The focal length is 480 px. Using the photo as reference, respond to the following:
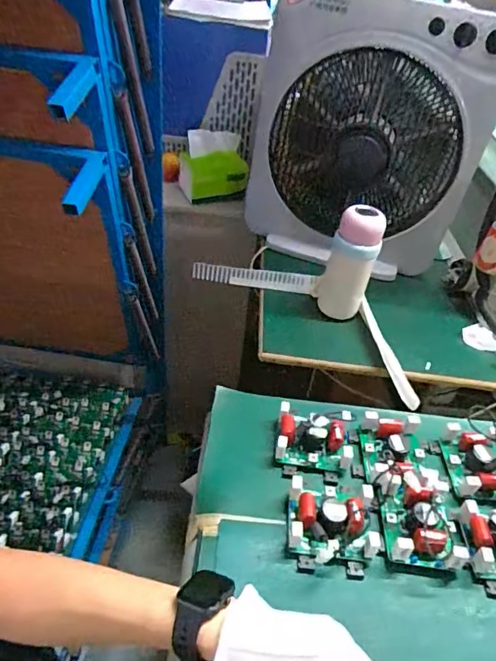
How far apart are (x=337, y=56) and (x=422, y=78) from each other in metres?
0.137

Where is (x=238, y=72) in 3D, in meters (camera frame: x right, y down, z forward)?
(-0.022, -0.563, 1.038)

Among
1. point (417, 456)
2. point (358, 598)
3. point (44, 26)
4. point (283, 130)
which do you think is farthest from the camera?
point (283, 130)

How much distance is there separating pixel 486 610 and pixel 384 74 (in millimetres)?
710

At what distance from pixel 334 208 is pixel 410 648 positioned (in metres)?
0.710

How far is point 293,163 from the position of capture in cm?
89.2

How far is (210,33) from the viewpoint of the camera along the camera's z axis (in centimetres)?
107.1

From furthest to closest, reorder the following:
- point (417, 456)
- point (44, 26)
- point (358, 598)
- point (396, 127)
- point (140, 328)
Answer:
point (140, 328), point (396, 127), point (44, 26), point (417, 456), point (358, 598)

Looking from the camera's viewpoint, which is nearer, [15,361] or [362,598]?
[362,598]

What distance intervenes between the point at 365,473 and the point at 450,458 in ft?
0.365

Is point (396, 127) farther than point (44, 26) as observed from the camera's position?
Yes

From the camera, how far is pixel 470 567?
47.4cm

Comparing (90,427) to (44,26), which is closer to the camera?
(44,26)

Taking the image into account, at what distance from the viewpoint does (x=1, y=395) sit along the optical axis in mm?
1084

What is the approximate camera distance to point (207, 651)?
369 millimetres

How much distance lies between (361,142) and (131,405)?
784 mm

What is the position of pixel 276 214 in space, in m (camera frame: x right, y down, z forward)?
(0.058, -0.238, 0.977)

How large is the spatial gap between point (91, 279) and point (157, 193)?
210mm

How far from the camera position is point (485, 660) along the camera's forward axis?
0.416m

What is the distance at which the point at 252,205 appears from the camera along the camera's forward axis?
996mm

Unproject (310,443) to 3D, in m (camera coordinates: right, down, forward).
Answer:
(0.075, 0.134, 0.565)

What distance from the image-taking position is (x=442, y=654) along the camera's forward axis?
417 millimetres

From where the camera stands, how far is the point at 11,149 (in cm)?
72.8
